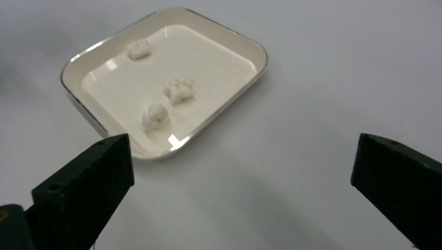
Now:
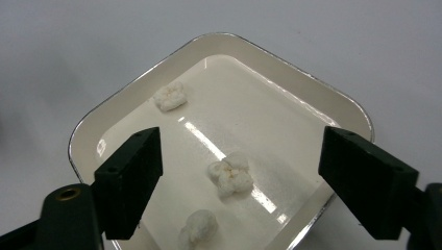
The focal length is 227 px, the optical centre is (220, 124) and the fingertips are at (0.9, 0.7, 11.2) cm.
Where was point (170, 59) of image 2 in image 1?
[138, 24]
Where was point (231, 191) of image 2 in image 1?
[179, 97]
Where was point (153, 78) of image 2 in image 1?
[125, 39]
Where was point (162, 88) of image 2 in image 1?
[132, 43]
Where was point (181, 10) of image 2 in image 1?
out of view
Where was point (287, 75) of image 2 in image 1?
[219, 33]
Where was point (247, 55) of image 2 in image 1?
[195, 23]
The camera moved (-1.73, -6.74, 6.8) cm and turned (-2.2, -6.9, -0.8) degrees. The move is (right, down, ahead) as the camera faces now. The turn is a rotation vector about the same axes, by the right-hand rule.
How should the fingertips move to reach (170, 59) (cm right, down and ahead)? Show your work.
Match in image 1: (138, 24)
Lens distortion: small
With the camera's turn undone = (138, 24) rotated by (2.2, 6.9, 0.8) degrees = (168, 16)
Disparity in y = 16 - 59 = -43 px
Pixels from centre = 16 - 124 = -108 px
Depth = (focal length × move down - pixels from centre × move ahead) / disparity = (227 × (-6.74) - (-108) × 6.8) / (-43) = (-1529.98 - (-734.4)) / (-43) = -795.58 / (-43) = 18.5 cm
Right of the camera = (x - centre x) × depth / focal length = (170 - 220) × 18.5 / 227 = -4.1 cm
Down from the camera = (y - centre y) × depth / focal length = (59 - 124) × 18.5 / 227 = -5.3 cm
Offset = (right, down, depth) - fingertips = (-4.1, -5.3, 18.5) - (0.9, 0.7, 11.2) = (-5.0, -6.0, 7.3) cm
Is that point where the fingertips would close? no
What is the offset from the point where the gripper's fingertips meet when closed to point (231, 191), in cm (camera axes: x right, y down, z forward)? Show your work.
Match in image 1: (179, 97)
Lens distortion: small
With the camera's turn undone = (179, 97) rotated by (2.2, 6.9, 0.8) degrees = (207, 88)
Disparity in y = 88 - 191 = -103 px
Pixels from centre = 88 - 124 = -36 px
Depth = (focal length × move down - pixels from centre × move ahead) / disparity = (227 × (-6.74) - (-36) × 6.8) / (-103) = (-1529.98 - (-244.8)) / (-103) = -1285.18 / (-103) = 12.5 cm
Right of the camera = (x - centre x) × depth / focal length = (231 - 220) × 12.5 / 227 = 0.6 cm
Down from the camera = (y - centre y) × depth / focal length = (191 - 124) × 12.5 / 227 = 3.7 cm
Offset = (right, down, depth) - fingertips = (0.6, 3.7, 12.5) - (0.9, 0.7, 11.2) = (-0.3, 3.0, 1.3) cm
Is that point where the fingertips would close? no
